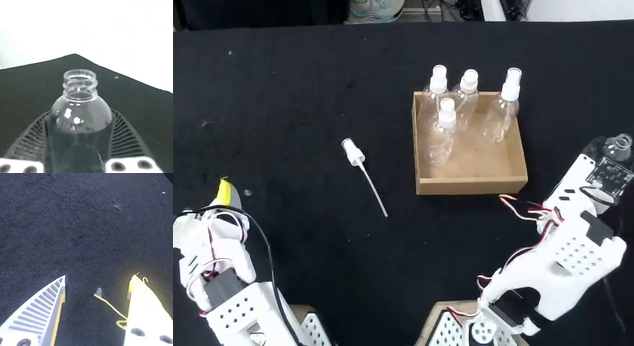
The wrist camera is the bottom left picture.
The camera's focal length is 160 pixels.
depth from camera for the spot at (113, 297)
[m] about 0.204 meters
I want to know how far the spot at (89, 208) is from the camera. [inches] about 9.6 inches
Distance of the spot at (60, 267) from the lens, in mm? about 192 millimeters
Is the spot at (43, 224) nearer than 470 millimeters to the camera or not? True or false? true
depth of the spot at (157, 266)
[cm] about 25.5 centimeters
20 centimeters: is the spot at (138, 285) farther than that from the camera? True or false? false
